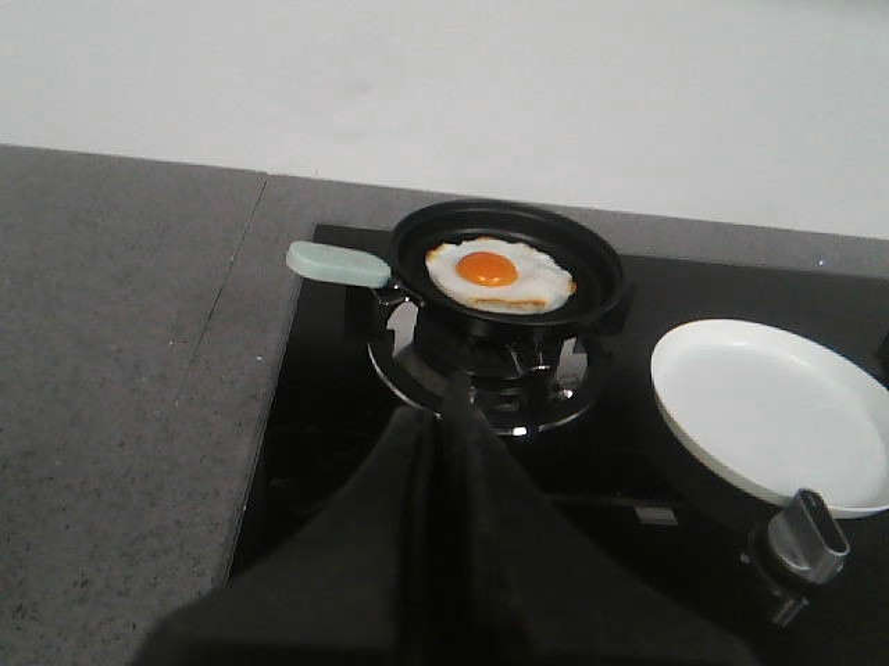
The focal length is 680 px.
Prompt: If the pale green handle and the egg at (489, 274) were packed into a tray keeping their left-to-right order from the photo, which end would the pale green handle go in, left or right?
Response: left

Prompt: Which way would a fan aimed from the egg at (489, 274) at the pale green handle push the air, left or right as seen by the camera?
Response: left

